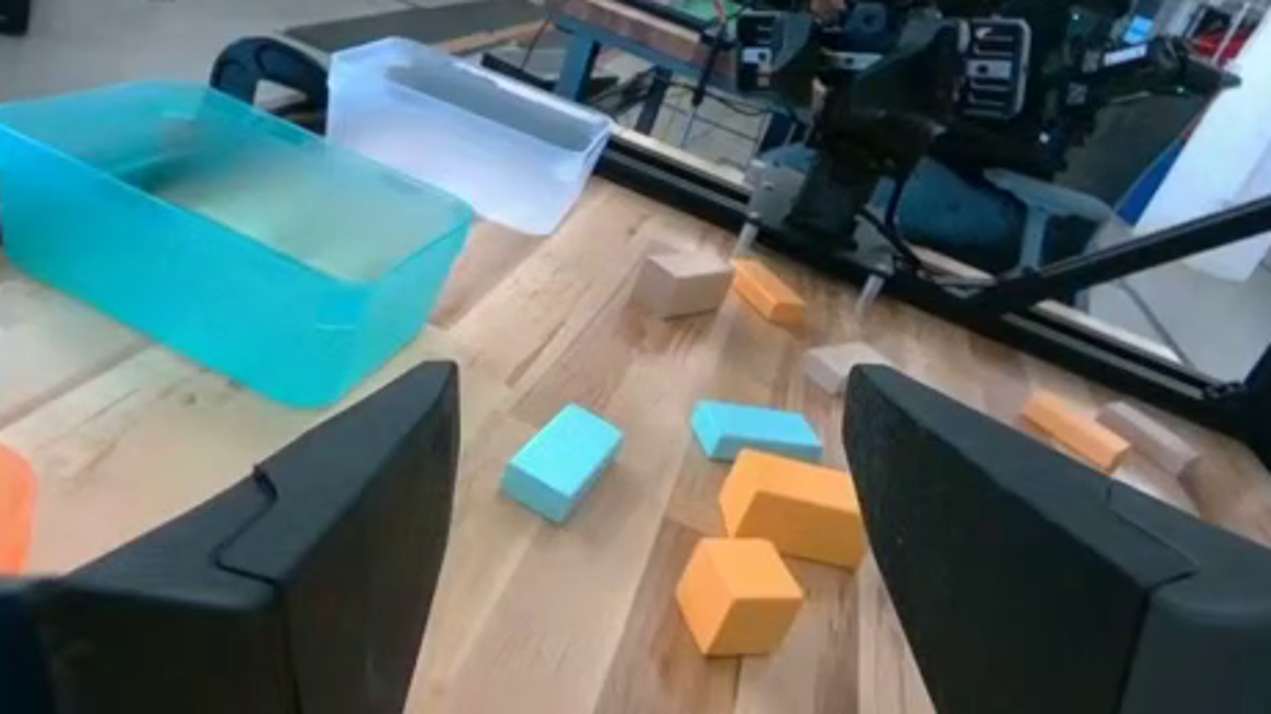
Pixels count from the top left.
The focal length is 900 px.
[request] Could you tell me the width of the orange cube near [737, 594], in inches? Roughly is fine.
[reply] 2 inches
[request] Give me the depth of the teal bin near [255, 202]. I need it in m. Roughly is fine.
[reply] 0.48 metres
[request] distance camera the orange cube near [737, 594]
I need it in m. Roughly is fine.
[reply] 0.31 metres
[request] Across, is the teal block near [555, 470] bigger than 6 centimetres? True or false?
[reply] false
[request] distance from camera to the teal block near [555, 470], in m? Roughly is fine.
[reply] 0.36 metres
